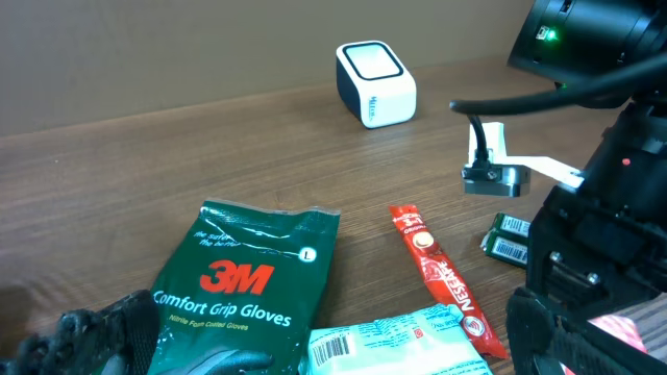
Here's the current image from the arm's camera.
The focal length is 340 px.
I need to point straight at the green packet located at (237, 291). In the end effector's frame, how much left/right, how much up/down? 73 mm left, 108 mm down
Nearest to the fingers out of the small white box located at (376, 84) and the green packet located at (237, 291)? the green packet
